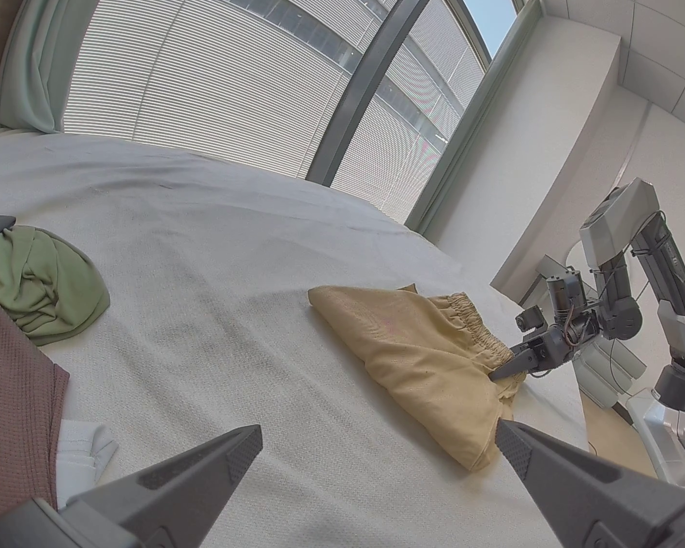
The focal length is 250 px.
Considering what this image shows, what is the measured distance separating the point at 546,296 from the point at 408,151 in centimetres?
181.8

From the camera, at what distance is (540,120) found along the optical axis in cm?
144.3

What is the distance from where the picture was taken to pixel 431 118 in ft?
5.320

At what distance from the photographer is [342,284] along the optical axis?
39.2 cm

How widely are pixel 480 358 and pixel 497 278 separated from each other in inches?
76.01

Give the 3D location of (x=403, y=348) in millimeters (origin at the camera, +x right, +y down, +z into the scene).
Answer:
(57, 70, 227)

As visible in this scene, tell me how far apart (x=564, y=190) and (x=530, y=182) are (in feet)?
2.297

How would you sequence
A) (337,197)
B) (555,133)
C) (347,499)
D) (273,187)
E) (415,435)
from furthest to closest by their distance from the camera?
(555,133), (337,197), (273,187), (415,435), (347,499)

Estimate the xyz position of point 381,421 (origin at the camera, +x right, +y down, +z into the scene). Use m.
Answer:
(0.031, 0.127, 0.192)

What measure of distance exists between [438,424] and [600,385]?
2595 mm

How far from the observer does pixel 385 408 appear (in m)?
0.207

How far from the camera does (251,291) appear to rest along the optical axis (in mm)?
282

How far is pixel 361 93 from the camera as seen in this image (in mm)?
1222

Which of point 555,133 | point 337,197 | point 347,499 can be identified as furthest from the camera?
point 555,133

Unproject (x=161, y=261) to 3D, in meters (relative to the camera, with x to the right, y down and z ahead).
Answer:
(-0.206, -0.018, 0.258)

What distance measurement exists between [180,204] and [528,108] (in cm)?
237.3

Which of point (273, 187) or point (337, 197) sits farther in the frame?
point (337, 197)

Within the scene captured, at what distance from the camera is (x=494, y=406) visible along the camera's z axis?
202 mm

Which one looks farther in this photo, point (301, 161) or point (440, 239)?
point (440, 239)

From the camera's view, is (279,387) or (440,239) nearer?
(279,387)

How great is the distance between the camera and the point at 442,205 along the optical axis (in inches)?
79.00

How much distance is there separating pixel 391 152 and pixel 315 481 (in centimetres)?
181.5

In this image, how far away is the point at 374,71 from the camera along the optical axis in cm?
116.5
